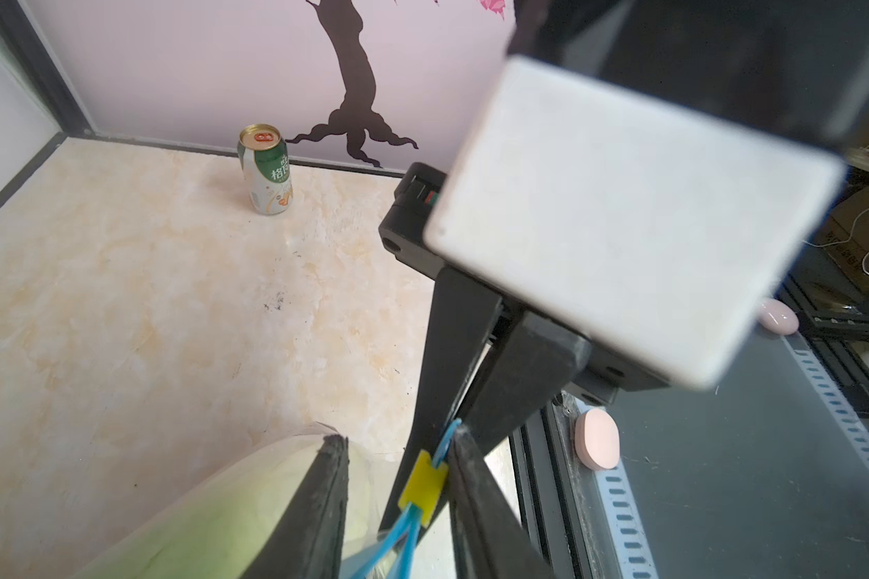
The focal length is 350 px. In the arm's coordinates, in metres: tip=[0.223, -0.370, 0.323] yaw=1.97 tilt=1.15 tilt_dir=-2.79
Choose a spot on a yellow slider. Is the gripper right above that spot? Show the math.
Yellow slider: at (422, 486)
Spot straight below the gripper: (362, 531)
Offset right in the picture ≈ 0.009 m
Offset up in the picture ≈ -0.005 m, ignoring height (the point only appears above the landing spot because of the viewpoint)
Picture right, in the arm's axes = (cos(yaw), sin(yaw)) = (cos(1.97), sin(1.97)) = (-0.389, 0.921)
Picture up, in the arm's axes = (-sin(yaw), cos(yaw)) = (-0.921, -0.389)
Move = offset right * picture right + offset up * picture up = 0.009 * (-0.389, 0.921) + (-0.005) * (-0.921, -0.389) = (0.001, 0.010) m
Goal = tip + move = (0.223, -0.370) + (0.001, 0.010) = (0.224, -0.360) m
Distance to move = sqrt(0.001^2 + 0.010^2) = 0.010 m
Lined up (within 0.02 m)? 0.010 < 0.02, so yes
